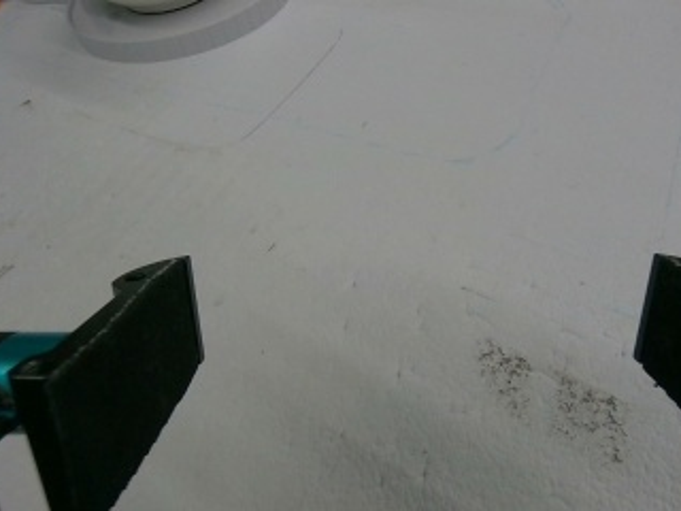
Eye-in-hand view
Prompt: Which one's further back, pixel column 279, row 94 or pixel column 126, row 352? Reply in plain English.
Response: In terms of distance to the camera, between pixel column 279, row 94 and pixel column 126, row 352 the larger belongs to pixel column 279, row 94.

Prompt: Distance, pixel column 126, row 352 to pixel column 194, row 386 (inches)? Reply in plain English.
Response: The distance of pixel column 126, row 352 from pixel column 194, row 386 is about 4.3 inches.

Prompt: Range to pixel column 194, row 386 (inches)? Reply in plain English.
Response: Pixel column 194, row 386 is at a depth of 6.8 inches.

